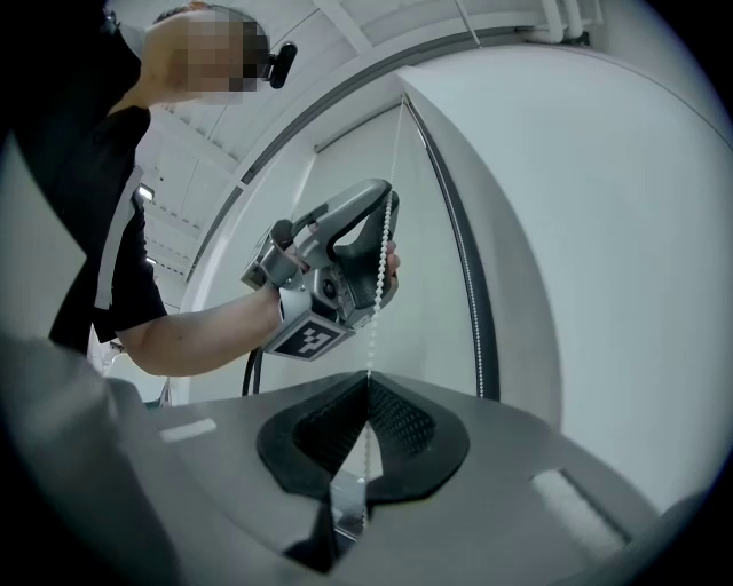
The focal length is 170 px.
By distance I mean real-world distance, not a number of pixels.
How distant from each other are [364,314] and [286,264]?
0.306ft

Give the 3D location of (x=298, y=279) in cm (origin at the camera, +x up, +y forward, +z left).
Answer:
(1.0, 15.4, 7.0)

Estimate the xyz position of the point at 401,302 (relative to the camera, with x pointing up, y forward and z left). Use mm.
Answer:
(-26, 358, -60)

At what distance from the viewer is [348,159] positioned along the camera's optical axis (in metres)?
0.726

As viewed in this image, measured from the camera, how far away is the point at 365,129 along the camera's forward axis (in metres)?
0.789

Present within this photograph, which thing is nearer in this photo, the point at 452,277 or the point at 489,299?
the point at 489,299

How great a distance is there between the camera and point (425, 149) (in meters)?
0.485

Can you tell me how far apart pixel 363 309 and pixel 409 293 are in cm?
19.9

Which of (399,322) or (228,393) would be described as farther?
(228,393)

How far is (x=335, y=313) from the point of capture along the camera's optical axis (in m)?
0.162

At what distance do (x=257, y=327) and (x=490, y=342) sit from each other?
1.107 feet

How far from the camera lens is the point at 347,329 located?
6.90 inches

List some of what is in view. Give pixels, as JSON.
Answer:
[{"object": "chain", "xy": [381, 269]}]

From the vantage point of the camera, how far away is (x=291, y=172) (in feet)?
2.720

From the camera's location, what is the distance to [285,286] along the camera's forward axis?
15.8cm

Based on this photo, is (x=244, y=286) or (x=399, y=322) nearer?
(x=399, y=322)

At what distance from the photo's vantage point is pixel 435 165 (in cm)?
43.3

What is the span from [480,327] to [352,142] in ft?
3.583
